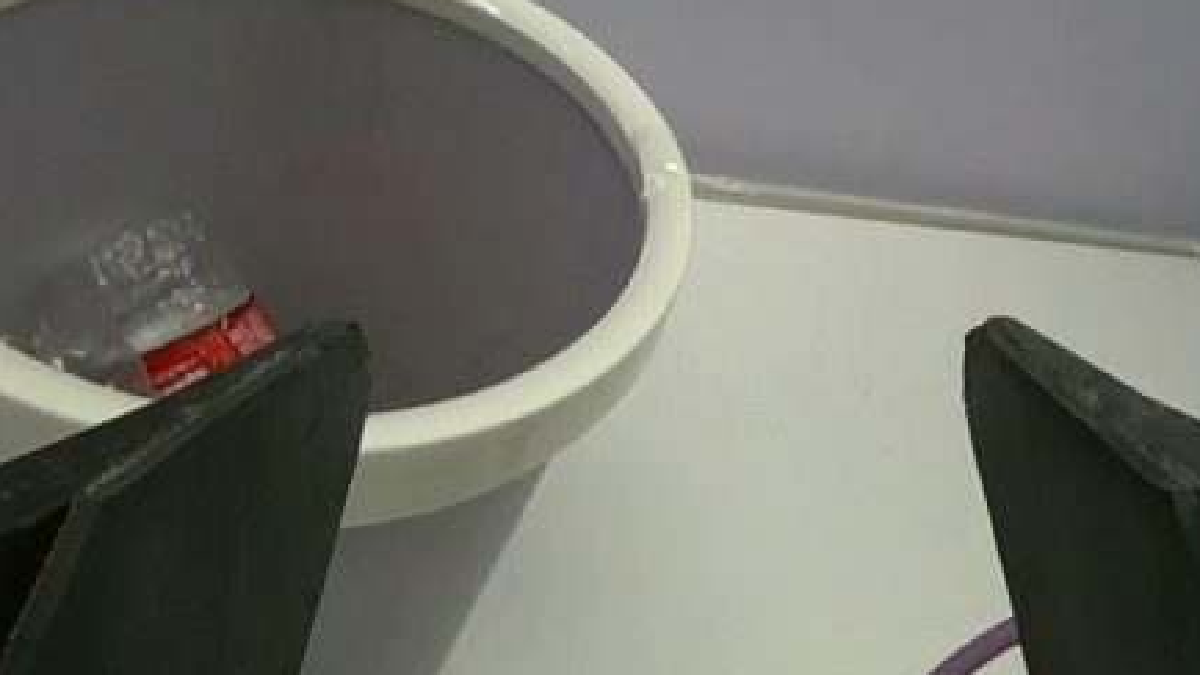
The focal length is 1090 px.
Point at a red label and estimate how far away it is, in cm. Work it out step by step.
Pixel: (181, 355)
Endpoints: (149, 380), (267, 320)
Apparent size = √((267 - 149)² + (380 - 320)²) = 132 px
Real size ≈ 5.0 cm
Depth = focal length × real size / apparent size = 1090 × 5.0 / 132 = 41.3 cm
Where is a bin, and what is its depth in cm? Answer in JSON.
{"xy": [413, 156], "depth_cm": 45.6}
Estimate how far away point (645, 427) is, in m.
0.651
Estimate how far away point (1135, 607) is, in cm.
9.1
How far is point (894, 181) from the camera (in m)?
0.944
